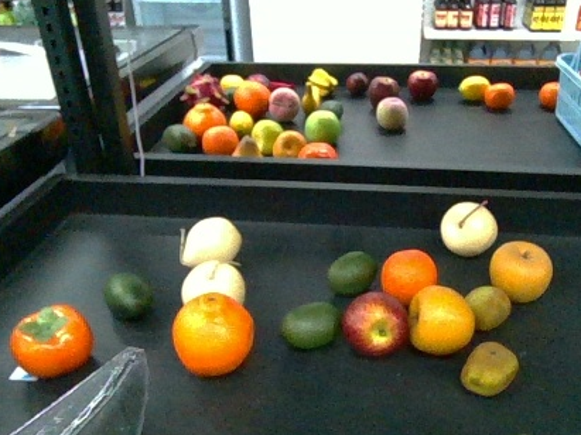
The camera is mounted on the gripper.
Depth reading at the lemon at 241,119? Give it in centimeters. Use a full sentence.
From the viewpoint of this photo, the lemon at 241,119 is 147.9 centimeters away.
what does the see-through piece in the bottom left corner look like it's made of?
clear plastic
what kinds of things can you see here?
there's a persimmon, oranges, pale pears, dark green avocado-like fruits, a red apple, brownish round fruits, a mix of other fruit further back, a blue basket and some bottles on shelves.
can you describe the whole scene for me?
it looks like a store or a mock-up of one, with fruit spread out on two black display surfaces, one behind the other. the nearer one has a loose scatter of fruit, while the one behind has a denser cluster on its left side. shelves of bottles are visible in the background at the top right.
